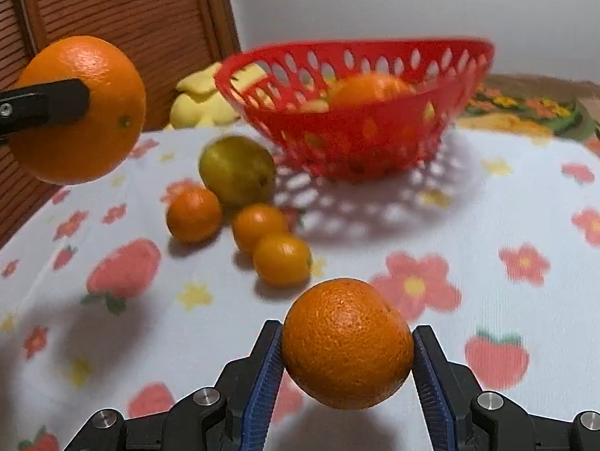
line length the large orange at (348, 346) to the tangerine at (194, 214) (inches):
7.5
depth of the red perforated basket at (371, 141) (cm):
23.8
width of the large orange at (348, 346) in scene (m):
0.044
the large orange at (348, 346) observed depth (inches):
4.0
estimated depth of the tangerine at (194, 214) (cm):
24.4
